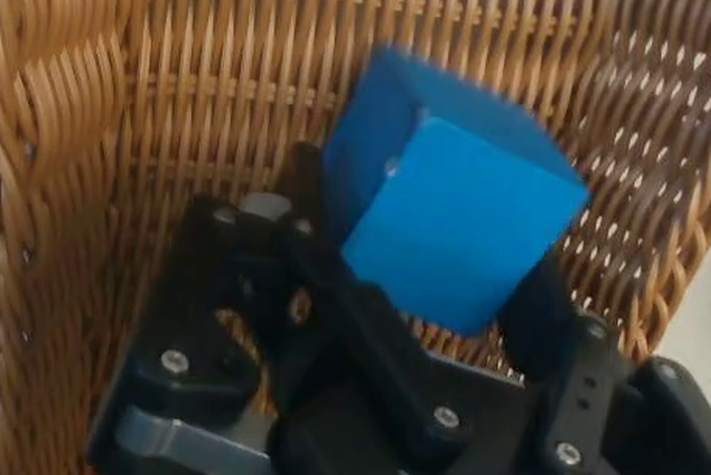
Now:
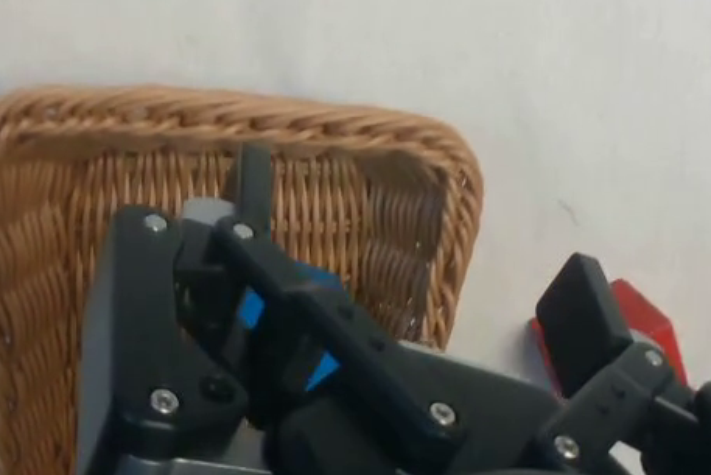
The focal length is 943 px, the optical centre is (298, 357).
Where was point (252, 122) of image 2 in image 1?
out of view
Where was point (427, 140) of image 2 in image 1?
out of view
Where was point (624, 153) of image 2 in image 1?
out of view
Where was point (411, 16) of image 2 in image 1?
out of view
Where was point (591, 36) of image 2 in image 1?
out of view
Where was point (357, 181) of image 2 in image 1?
out of view
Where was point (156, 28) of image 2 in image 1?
out of view
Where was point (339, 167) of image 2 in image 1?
out of view
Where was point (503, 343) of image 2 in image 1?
out of view
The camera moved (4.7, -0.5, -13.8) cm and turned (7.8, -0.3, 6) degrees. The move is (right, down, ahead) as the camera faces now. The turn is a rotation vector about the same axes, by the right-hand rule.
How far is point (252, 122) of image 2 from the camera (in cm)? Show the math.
In image 1: out of view, so can't triangulate
Depth by eye ≈ 33.7 cm
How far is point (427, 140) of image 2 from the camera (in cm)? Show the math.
In image 1: out of view, so can't triangulate
Depth by eye ≈ 34.4 cm
